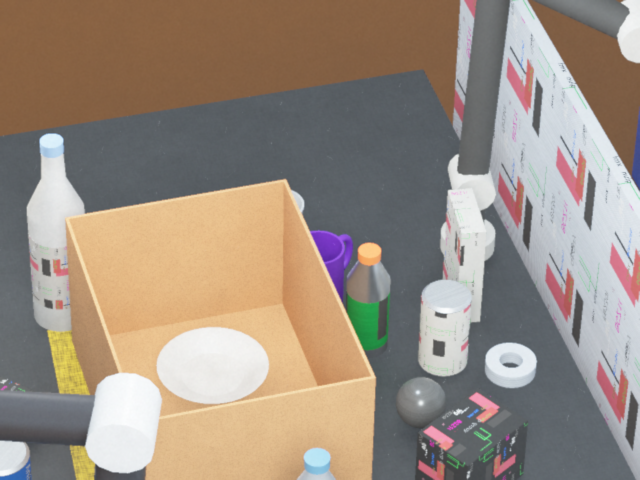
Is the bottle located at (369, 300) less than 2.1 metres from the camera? nope
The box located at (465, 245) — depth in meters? Somewhere near 3.64 metres.
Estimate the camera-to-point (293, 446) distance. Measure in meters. It's roughly 3.35 metres from the lens.
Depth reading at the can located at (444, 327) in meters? It's 3.58 metres away.
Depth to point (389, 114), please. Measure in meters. It's about 4.08 metres away.
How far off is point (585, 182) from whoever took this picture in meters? About 3.69 metres from the camera.
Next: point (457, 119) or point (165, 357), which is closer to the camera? Pretty sure it's point (165, 357).
